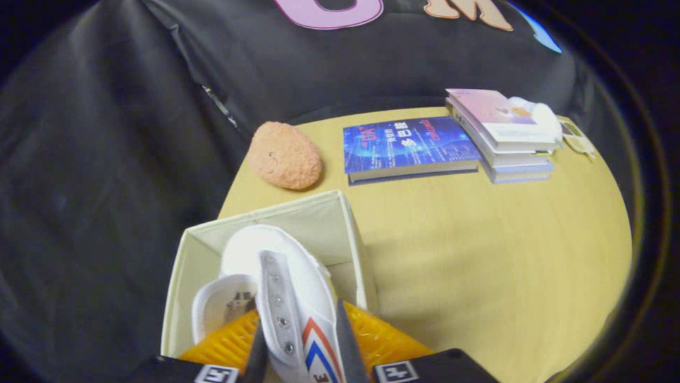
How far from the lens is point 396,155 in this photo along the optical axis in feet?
1.43

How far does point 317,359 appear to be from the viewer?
3.39 inches

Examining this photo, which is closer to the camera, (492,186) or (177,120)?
(492,186)

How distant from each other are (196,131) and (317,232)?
0.60 metres

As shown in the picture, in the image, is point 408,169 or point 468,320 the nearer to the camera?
point 468,320

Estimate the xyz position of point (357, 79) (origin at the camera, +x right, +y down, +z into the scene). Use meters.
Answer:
(0.068, -0.414, 0.664)

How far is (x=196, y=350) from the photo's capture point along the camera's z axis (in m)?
0.06

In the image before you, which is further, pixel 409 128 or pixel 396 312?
pixel 409 128

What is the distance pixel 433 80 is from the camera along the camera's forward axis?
0.62 metres

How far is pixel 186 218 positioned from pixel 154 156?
224 mm

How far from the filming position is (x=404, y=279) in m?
0.30

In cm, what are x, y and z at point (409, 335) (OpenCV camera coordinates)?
(10.0, 20.8, 23.7)

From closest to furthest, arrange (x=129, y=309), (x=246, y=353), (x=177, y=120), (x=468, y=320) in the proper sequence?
1. (x=246, y=353)
2. (x=468, y=320)
3. (x=129, y=309)
4. (x=177, y=120)

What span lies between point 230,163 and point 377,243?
0.61 meters

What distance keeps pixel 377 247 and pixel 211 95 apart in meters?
0.75

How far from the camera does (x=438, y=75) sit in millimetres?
595

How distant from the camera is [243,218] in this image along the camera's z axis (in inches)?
8.61

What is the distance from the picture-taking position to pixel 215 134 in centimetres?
67.4

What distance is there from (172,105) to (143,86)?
0.13 meters

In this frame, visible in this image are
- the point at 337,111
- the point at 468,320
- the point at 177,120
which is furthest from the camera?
the point at 337,111

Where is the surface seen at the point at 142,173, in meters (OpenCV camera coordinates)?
(-0.485, -0.075, 0.425)

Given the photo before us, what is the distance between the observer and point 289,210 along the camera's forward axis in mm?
217

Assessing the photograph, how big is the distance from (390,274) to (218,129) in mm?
720
